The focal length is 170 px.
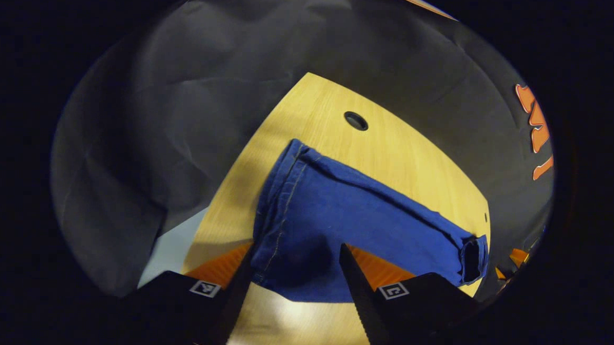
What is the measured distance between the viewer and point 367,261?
0.103m

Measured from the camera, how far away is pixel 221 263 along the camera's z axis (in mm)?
89

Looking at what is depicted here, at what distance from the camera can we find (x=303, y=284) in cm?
13.0

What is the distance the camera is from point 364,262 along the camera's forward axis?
0.329 ft

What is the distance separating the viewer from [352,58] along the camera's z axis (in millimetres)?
268

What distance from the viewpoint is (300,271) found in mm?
137

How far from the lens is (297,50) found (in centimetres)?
28.1

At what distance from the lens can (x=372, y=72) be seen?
0.943ft
